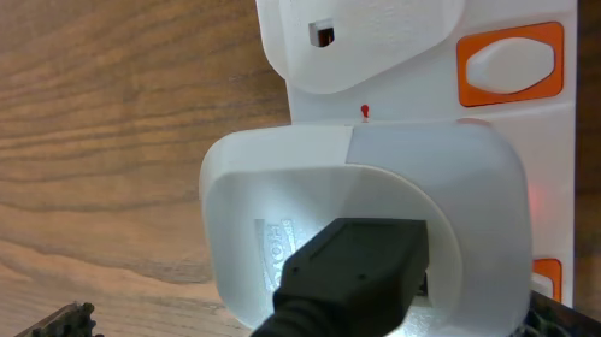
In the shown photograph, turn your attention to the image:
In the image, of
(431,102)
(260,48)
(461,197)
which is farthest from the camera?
(260,48)

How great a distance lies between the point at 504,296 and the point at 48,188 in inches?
8.40

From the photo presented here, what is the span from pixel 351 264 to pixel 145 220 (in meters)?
0.148

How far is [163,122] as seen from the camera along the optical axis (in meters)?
0.159

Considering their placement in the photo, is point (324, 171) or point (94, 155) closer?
point (324, 171)

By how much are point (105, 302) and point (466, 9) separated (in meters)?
0.211

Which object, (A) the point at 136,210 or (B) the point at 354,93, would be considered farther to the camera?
(A) the point at 136,210

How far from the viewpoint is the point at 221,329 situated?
173 mm

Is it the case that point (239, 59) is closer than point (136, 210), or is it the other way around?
point (239, 59)

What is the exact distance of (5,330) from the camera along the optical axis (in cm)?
25.4

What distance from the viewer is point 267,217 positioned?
0.079 m

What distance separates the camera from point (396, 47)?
91 millimetres

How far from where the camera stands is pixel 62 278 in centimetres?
21.3

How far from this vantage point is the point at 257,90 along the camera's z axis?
13.9 cm

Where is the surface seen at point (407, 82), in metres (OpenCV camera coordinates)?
(0.025, -0.020, 0.093)

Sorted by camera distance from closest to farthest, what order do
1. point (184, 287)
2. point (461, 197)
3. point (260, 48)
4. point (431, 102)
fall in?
point (461, 197), point (431, 102), point (260, 48), point (184, 287)

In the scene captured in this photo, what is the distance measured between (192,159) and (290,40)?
77 mm

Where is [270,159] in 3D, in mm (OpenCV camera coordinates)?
(-6, -2, 78)

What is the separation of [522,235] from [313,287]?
4.2 centimetres

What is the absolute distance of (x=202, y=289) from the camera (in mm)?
172

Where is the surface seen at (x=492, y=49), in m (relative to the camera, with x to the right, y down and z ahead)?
(0.041, -0.025, 0.087)

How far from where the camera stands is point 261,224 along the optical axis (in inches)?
3.17

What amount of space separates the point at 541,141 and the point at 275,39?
0.218ft
